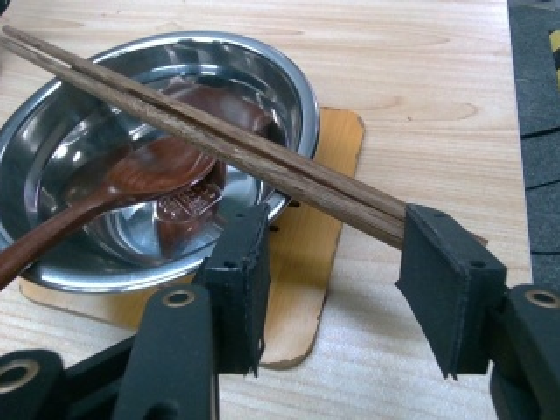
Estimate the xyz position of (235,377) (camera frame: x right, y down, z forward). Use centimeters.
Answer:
(-1.7, 6.4, 14.7)

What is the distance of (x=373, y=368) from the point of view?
0.466 feet

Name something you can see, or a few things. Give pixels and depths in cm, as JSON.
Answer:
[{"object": "brown wooden spoon", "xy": [135, 175], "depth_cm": 17.9}, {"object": "wooden coaster", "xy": [319, 228], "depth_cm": 17.5}, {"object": "steel bowl", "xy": [300, 97], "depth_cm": 15.6}]

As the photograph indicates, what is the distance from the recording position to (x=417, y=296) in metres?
0.089

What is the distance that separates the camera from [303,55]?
251 mm

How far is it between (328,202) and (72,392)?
7.0cm

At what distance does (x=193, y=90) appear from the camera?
7.67 inches

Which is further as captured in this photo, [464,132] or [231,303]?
[464,132]

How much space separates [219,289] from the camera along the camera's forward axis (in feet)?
0.243

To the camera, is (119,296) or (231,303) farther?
(119,296)

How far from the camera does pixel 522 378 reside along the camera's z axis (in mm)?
61

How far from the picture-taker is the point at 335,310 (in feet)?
0.512

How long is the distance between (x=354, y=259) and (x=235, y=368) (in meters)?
0.100

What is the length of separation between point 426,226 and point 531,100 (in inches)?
45.53

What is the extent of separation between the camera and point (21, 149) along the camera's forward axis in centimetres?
16.7

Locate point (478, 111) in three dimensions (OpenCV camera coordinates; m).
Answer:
(0.111, -0.055, 0.205)

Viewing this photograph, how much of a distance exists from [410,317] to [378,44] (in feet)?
0.595

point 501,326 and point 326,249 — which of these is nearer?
point 501,326
